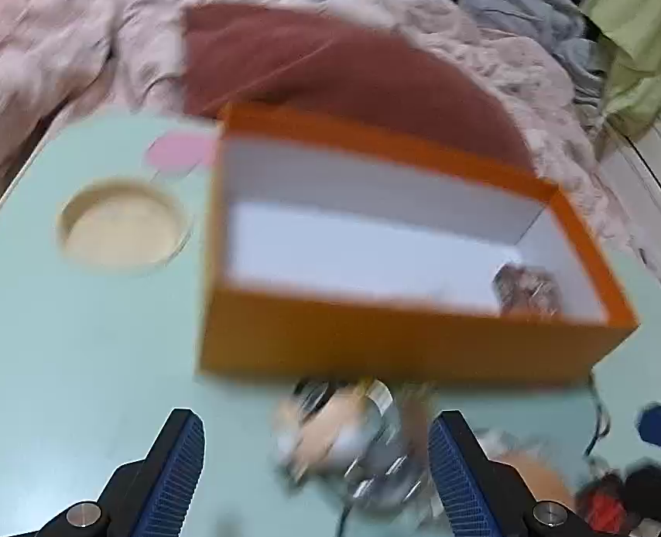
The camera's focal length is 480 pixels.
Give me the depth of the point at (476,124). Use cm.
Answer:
38 cm
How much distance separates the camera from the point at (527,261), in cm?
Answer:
35 cm
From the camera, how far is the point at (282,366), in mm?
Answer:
213 mm
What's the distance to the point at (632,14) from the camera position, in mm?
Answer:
753 mm
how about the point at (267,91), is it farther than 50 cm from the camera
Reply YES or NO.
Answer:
NO
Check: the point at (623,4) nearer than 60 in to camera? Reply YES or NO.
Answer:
YES
